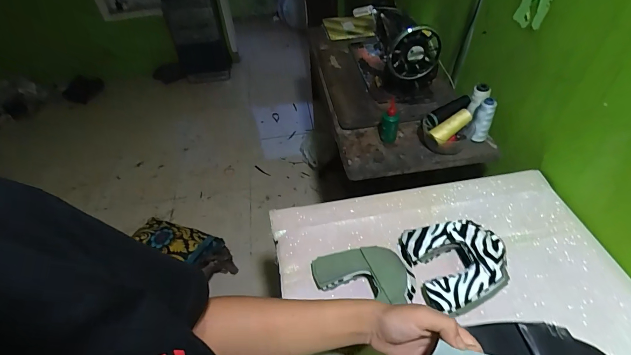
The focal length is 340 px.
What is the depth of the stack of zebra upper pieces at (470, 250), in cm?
59.6
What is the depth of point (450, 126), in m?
0.811
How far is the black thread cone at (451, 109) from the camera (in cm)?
84.6
